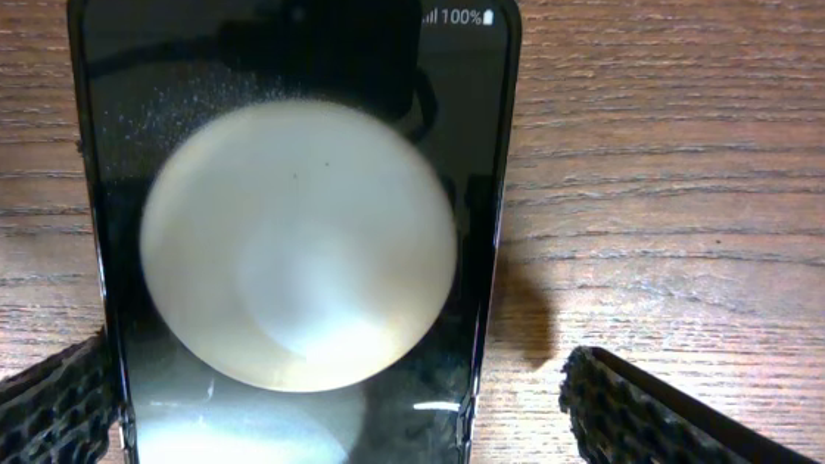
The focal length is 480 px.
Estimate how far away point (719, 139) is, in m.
0.093
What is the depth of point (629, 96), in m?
0.090
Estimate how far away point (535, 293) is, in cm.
9.9
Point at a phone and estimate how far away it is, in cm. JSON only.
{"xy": [296, 230], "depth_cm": 8.3}
